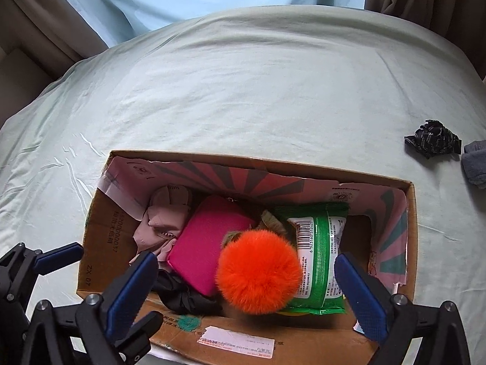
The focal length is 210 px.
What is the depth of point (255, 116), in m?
0.295
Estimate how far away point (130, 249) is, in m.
0.235
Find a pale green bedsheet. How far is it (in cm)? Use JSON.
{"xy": [244, 90], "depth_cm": 31.6}
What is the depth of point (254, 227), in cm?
20.8
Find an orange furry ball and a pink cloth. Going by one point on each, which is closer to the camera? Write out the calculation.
Orange furry ball: at (260, 270), depth ~ 15.1 cm
Pink cloth: at (162, 220), depth ~ 22.8 cm
Comparison: 15.1 < 22.8
Closer to the camera: orange furry ball
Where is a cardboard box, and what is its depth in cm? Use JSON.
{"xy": [244, 347], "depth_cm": 14.2}
